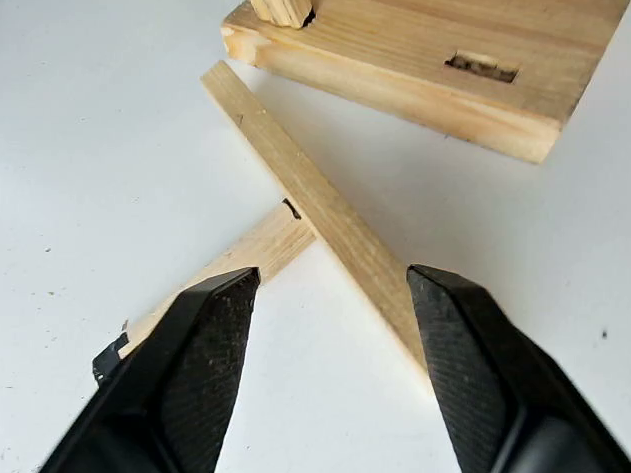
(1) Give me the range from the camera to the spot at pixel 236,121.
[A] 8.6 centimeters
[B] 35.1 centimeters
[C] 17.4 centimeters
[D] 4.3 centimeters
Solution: C
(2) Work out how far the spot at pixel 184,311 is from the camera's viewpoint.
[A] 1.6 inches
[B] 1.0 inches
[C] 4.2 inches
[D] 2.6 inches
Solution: D
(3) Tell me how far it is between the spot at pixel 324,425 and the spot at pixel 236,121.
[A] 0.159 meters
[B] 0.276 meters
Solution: A
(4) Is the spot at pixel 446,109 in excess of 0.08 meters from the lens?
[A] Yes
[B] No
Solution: A
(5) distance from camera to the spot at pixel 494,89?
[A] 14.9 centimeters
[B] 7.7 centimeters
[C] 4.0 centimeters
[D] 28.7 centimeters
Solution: A
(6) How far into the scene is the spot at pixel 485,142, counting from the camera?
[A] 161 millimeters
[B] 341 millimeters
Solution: A
